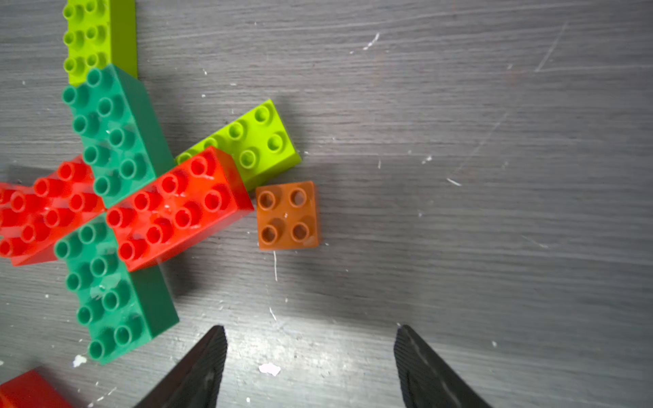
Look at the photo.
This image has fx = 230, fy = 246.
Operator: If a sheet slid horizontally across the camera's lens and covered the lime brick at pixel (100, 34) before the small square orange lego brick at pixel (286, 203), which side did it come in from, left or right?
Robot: left
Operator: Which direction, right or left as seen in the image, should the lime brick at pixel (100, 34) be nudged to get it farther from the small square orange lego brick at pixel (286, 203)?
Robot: left
